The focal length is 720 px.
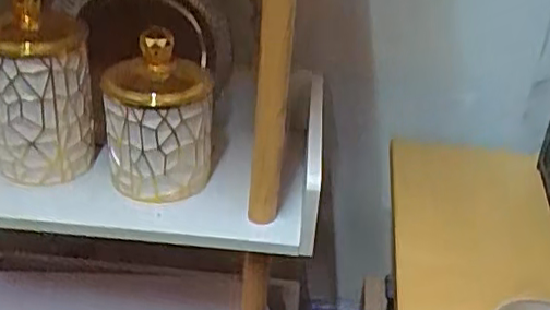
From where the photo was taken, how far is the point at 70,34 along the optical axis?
75.2cm

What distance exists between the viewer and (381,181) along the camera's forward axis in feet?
3.113

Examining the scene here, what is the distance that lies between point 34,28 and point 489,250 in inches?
21.26

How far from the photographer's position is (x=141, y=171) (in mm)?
711

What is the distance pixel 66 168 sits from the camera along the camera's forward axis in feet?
2.428

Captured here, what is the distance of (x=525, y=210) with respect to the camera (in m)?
0.779

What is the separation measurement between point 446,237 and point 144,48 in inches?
15.73

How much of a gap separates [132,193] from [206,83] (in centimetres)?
13.8

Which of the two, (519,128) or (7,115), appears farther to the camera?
(519,128)

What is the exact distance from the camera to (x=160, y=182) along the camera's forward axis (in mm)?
710

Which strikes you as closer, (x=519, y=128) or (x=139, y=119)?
(x=139, y=119)

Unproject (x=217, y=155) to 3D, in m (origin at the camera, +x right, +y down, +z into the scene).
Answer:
(-0.072, 0.001, 0.903)

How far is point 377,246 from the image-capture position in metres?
1.008

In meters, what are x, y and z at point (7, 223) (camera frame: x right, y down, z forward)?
(-0.262, 0.067, 0.694)

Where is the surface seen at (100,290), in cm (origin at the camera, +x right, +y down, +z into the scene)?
(-23.4, 18.2, 95.7)

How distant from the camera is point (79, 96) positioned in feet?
2.470

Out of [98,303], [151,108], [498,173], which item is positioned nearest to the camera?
[151,108]

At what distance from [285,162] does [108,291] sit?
11.89 inches

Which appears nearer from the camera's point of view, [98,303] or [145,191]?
[145,191]

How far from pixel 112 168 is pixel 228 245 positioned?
15.5cm

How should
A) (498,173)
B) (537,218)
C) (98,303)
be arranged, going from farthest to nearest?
(98,303) > (498,173) > (537,218)

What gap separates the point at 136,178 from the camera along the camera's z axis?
71.6 cm

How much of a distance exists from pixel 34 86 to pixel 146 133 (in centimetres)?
12.3
